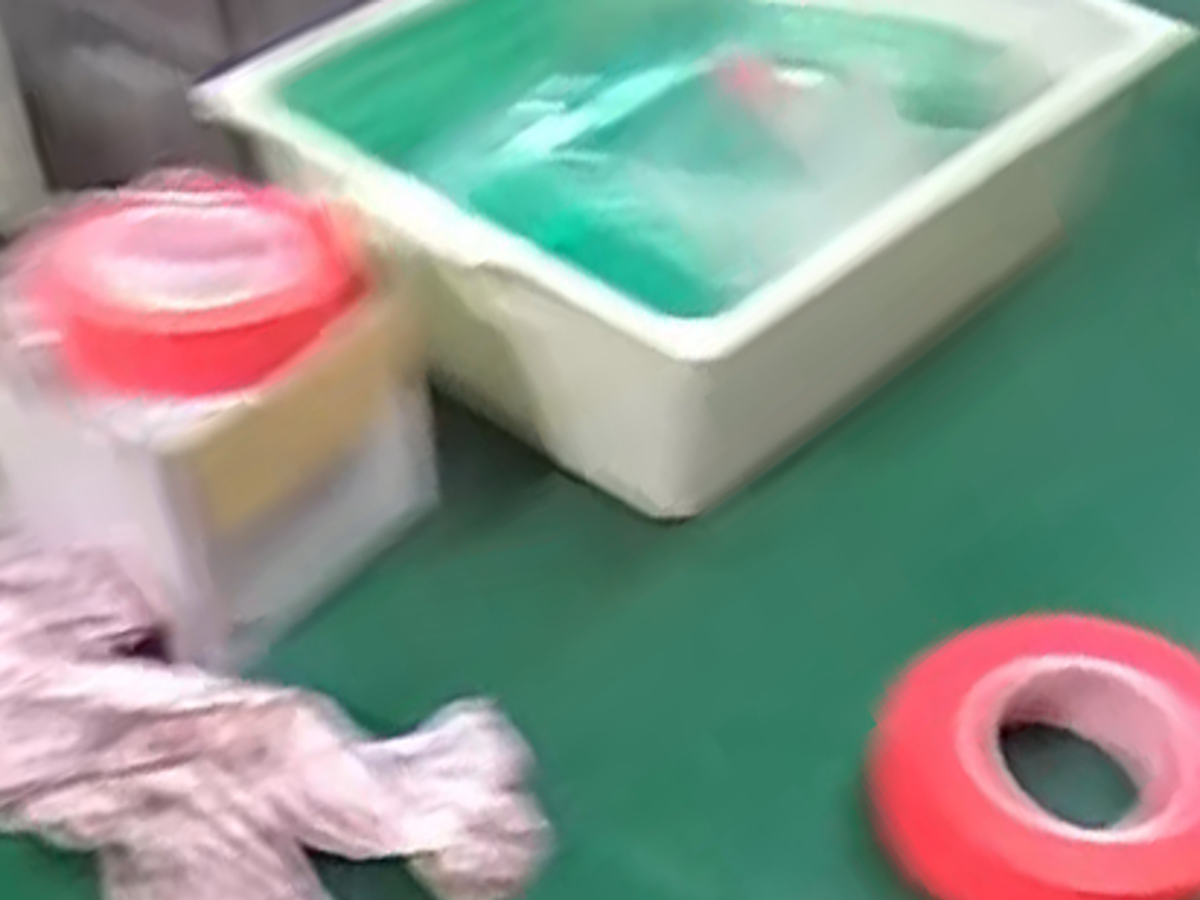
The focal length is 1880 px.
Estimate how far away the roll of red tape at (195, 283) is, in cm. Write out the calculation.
Endpoints: (23, 283), (365, 283)
True size ≈ 13.0 cm
Size in the image = 365 − 23 = 342 px
Distance = focal length × true size ÷ size in the image = 1880 × 13.0 ÷ 342 = 71.5 cm
